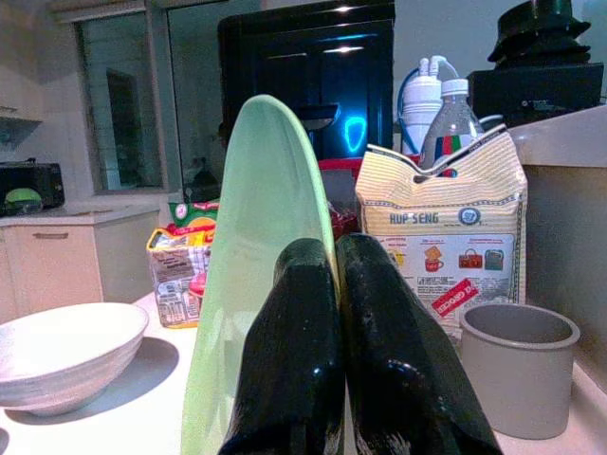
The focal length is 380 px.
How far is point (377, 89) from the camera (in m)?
0.599
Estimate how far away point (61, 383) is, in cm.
30.5
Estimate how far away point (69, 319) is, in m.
0.419
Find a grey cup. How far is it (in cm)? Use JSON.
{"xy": [517, 364], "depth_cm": 28.1}
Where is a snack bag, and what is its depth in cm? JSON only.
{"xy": [441, 228], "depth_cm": 35.1}
